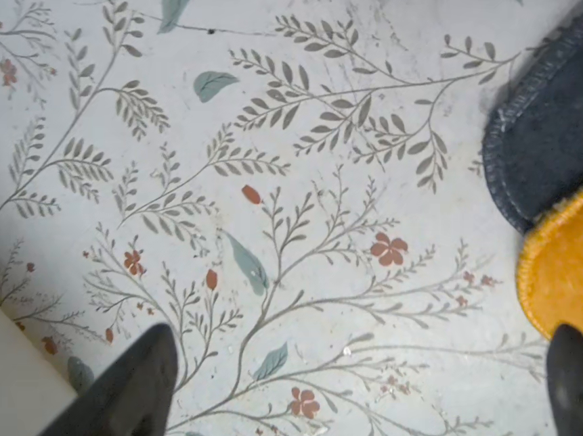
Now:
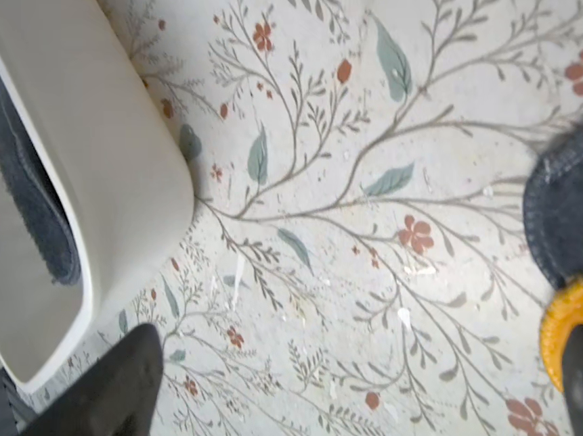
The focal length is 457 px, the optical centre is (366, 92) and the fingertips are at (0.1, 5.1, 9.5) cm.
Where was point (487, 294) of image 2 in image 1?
[370, 435]
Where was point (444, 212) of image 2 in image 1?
[320, 377]
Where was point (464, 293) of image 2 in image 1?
out of view
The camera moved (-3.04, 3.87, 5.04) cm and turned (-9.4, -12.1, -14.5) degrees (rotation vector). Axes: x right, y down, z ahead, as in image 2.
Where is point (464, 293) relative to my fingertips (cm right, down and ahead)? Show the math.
In image 1: out of view, so can't triangulate
Depth by eye ≈ 17.8 cm
Right of the camera ≈ 3.9 cm
Down from the camera ≈ 7.3 cm
From the fingertips = (right, down, depth) - fingertips = (3.9, 7.3, 17.8) - (0.1, 5.1, 9.5) = (3.8, 2.2, 8.3) cm
Between the fingers? no
